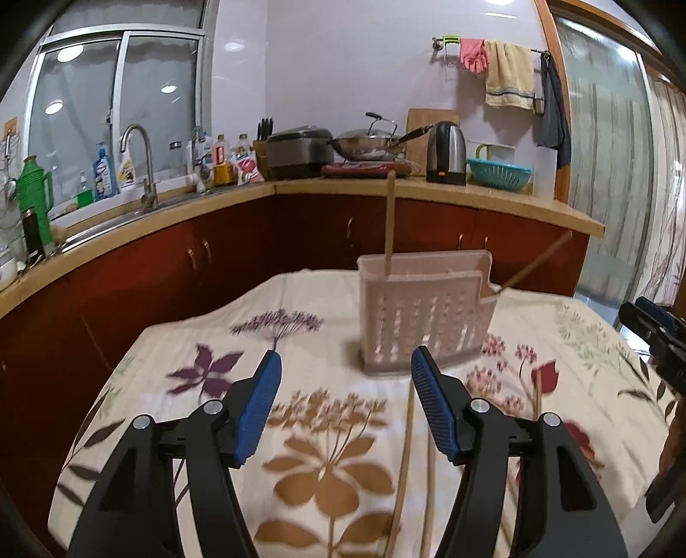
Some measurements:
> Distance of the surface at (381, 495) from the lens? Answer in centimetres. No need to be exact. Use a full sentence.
The surface at (381, 495) is at a depth of 19 cm.
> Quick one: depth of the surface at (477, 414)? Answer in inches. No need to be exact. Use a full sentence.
In this image, the depth of the surface at (477, 414) is roughly 3 in.
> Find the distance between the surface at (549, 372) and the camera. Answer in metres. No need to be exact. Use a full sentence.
The surface at (549, 372) has a depth from the camera of 0.30 m.
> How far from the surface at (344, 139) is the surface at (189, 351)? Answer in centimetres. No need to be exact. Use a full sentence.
The vector from the surface at (189, 351) to the surface at (344, 139) has a length of 90 cm.
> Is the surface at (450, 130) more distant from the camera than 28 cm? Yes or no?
Yes.
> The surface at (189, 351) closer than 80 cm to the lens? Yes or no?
Yes.
